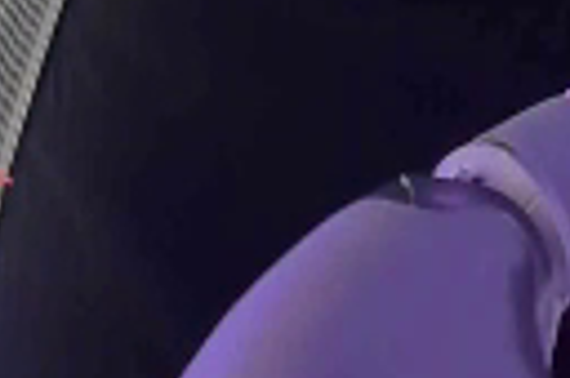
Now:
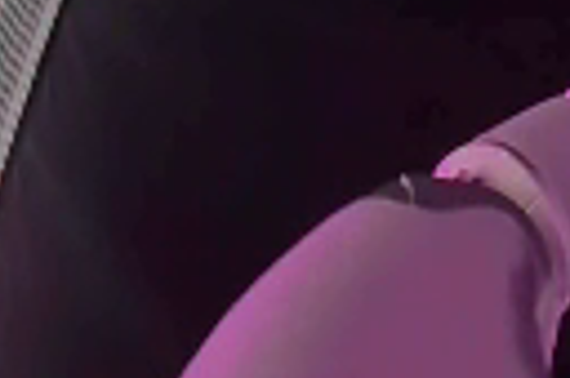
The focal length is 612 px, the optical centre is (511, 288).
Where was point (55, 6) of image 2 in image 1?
[57, 5]
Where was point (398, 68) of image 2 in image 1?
[402, 54]
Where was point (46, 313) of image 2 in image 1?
[55, 309]
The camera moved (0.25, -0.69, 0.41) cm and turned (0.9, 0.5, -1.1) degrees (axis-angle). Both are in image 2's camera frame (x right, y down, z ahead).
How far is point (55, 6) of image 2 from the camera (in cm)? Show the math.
Same point in image 1: (57, 5)
Lens distortion: too large to triangulate
Estimated depth ≈ 109.3 cm
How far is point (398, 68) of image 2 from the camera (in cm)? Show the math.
Same point in image 1: (402, 54)
Lens distortion: too large to triangulate
Estimated depth ≈ 73.9 cm
